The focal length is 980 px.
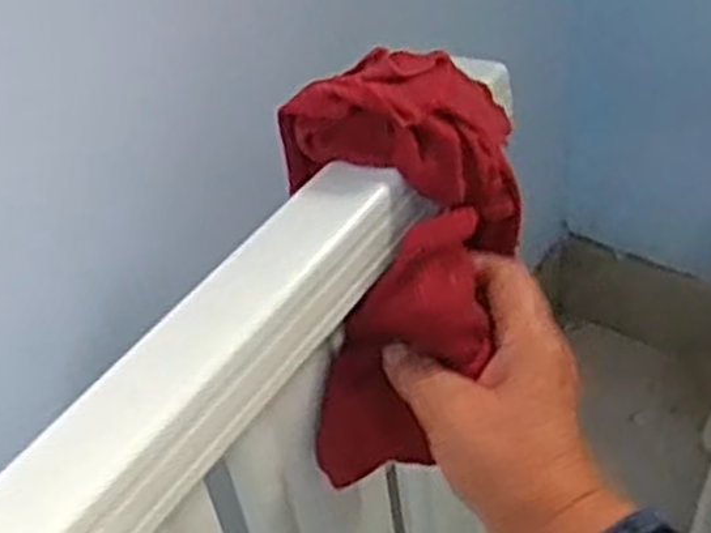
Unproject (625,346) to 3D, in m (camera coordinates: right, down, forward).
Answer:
(0.302, 0.090, 1.085)

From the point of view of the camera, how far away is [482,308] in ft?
1.433

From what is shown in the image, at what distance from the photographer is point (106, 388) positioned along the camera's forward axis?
358 millimetres

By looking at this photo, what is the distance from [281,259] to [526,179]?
726mm

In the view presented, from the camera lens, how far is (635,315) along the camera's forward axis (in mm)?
1069

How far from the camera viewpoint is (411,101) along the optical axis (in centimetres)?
41.7

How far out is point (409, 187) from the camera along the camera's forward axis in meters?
0.438

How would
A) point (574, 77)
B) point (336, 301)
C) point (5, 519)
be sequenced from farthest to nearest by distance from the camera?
point (574, 77) > point (336, 301) > point (5, 519)

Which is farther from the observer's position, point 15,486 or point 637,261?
point 637,261

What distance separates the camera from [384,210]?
43.2cm

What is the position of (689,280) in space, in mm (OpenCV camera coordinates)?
(353, 15, 1024)

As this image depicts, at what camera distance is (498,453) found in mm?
390

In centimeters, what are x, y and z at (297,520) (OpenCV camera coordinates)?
(-2.8, 12.3, 47.7)

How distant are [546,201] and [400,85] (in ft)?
2.279

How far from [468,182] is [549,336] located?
0.076 meters

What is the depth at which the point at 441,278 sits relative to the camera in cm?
41.6

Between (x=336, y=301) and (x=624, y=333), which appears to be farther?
(x=624, y=333)

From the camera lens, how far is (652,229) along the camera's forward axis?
102.6 centimetres

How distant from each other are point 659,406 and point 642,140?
0.990 ft

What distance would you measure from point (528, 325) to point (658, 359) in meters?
0.700

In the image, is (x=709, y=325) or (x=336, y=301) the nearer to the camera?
(x=336, y=301)

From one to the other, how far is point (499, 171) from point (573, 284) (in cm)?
68.7

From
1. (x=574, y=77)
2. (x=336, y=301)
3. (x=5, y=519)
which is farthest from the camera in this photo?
(x=574, y=77)
